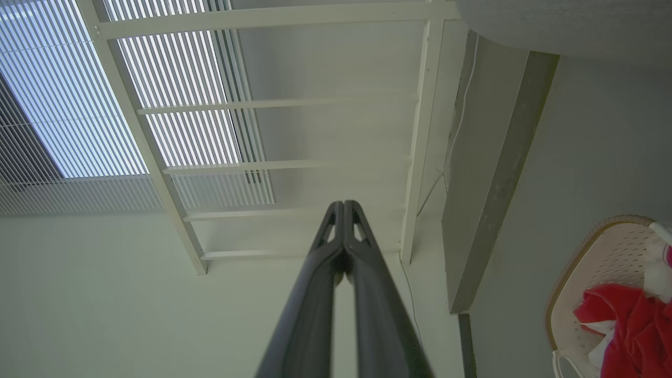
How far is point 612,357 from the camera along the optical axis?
35.3cm

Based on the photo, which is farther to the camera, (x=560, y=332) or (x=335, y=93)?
(x=335, y=93)

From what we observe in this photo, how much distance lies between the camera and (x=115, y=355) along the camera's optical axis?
0.990 meters

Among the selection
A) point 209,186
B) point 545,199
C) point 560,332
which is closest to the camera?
point 560,332

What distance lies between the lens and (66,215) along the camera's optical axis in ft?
3.838

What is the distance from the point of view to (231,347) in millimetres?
992

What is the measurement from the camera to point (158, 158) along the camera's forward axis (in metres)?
0.841

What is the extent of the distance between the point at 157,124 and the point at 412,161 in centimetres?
88.1

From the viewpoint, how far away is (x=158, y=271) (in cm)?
108.3

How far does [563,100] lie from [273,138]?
91.2 centimetres

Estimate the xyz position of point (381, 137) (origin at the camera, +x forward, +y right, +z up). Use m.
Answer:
(1.052, 0.188, 0.206)

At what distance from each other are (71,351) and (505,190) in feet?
5.710

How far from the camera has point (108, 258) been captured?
1108 millimetres

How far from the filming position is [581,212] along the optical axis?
1.667ft

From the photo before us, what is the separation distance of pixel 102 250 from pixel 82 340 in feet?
1.225

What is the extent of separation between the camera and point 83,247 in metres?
1.125

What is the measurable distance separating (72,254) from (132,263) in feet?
1.025

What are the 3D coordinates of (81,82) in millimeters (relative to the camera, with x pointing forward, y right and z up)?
(944, -986, 409)

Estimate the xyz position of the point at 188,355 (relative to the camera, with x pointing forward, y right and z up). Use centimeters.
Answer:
(98.7, -58.1, -66.1)

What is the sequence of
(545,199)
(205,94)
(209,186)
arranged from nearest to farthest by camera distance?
(545,199) < (205,94) < (209,186)

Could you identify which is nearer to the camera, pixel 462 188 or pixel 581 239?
pixel 581 239

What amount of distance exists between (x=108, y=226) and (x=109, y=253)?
0.416 feet

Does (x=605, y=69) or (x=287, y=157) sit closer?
(x=605, y=69)
